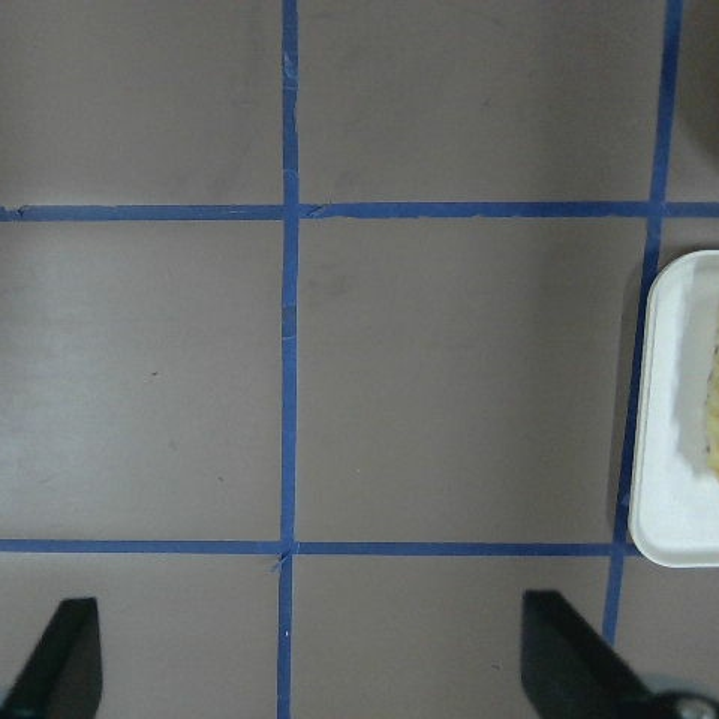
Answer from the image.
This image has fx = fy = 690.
How far away from the fingertips is the white tray located at column 679, row 523?
Answer:
About 44.3 cm.
